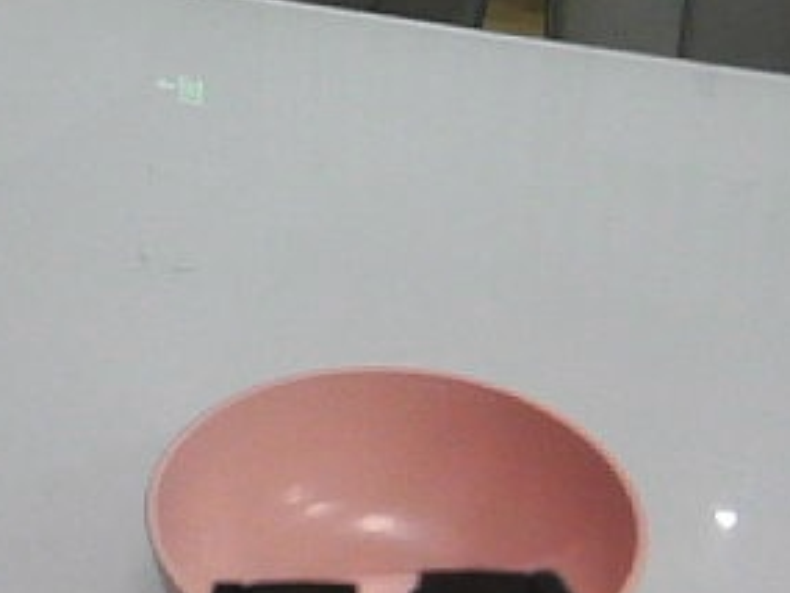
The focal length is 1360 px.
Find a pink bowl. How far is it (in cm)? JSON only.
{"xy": [367, 478], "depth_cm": 41.8}
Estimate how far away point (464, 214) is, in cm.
66.6
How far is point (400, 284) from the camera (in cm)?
60.0
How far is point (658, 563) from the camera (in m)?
0.443
